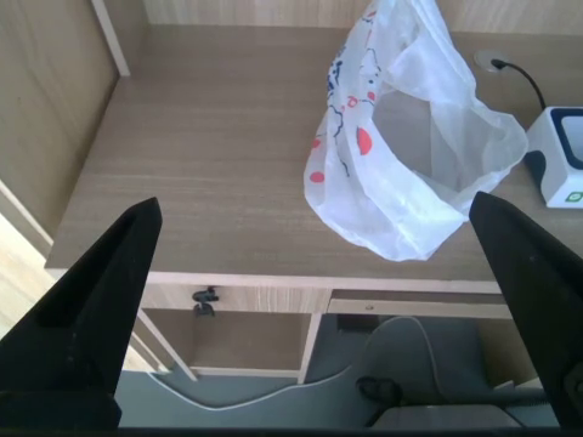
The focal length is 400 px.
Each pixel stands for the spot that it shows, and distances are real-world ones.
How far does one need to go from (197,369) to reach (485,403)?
69.9 centimetres

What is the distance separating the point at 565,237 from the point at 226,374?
760mm

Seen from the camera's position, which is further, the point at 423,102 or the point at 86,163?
the point at 423,102

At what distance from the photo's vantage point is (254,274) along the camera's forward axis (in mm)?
414

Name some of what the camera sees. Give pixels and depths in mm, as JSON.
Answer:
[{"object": "bag", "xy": [411, 134], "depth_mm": 543}]

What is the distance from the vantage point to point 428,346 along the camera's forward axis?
107.6 cm

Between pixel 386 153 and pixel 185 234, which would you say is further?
pixel 185 234

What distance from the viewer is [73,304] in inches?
3.40

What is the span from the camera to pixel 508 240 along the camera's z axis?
0.111 metres

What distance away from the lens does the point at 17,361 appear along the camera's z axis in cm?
7.2

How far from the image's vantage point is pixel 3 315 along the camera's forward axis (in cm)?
65.7

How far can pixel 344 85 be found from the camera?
449mm

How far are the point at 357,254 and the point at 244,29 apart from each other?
0.442m

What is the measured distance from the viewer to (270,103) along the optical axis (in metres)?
0.566

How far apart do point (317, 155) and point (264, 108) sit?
0.145 metres

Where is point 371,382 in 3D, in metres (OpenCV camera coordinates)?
(0.195, 0.411, 1.018)

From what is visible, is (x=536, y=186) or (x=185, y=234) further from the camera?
(x=536, y=186)

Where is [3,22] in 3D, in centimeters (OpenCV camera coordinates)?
(-26.7, -18.2, 36.9)
